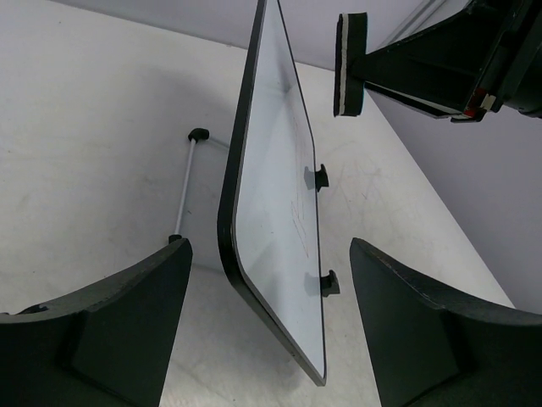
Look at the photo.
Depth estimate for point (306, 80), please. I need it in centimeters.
Roughly 62.9 cm from the viewpoint.

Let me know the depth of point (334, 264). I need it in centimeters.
About 38.3 cm.

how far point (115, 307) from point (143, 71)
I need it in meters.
Around 0.374 m, point to point.

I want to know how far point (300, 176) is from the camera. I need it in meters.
Roughly 0.301 m from the viewpoint.

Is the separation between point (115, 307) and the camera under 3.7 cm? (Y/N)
N

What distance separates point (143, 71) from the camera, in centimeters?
Estimated at 38.5 cm.

